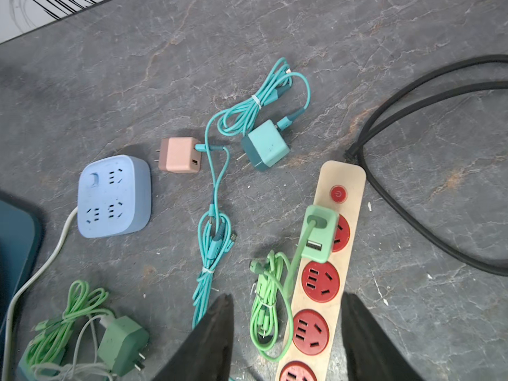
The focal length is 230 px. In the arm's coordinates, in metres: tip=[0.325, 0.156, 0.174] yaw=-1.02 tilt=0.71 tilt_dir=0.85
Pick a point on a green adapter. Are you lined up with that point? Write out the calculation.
Green adapter: pixel (317, 233)
Going straight down, the gripper lands at: (322, 260)
Gap right in the image ≈ 0.002 m
Gap up in the image ≈ 0.026 m
Image right, in the arm's axes = (cos(yaw), sin(yaw)) = (cos(-1.02), sin(-1.02)) = (0.523, -0.852)
Image up, in the arm's axes = (-sin(yaw), cos(yaw)) = (0.852, 0.523)
Move = gap right · image right + gap up · image up = 0.002 · (0.523, -0.852) + 0.026 · (0.852, 0.523) = (0.023, 0.012) m
New position = tip + move = (0.325, 0.156) + (0.023, 0.012) = (0.348, 0.168) m
Length of the move = √(0.023² + 0.012²) = 0.026 m
Lined up (within 0.02 m)? 0.026 ≥ 0.02, so no
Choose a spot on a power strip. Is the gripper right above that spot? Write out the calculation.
Power strip: pixel (339, 180)
Going straight down, the gripper lands at: (322, 260)
Gap right in the image ≈ 0.019 m
Gap up in the image ≈ 0.074 m
Image right, in the arm's axes = (cos(yaw), sin(yaw)) = (cos(-1.02), sin(-1.02)) = (0.523, -0.852)
Image up, in the arm's axes = (-sin(yaw), cos(yaw)) = (0.852, 0.523)
Move = gap right · image right + gap up · image up = 0.019 · (0.523, -0.852) + 0.074 · (0.852, 0.523) = (0.073, 0.023) m
New position = tip + move = (0.325, 0.156) + (0.073, 0.023) = (0.398, 0.179) m
Length of the move = √(0.073² + 0.023²) = 0.077 m
Lined up (within 0.02 m)? 0.077 ≥ 0.02, so no
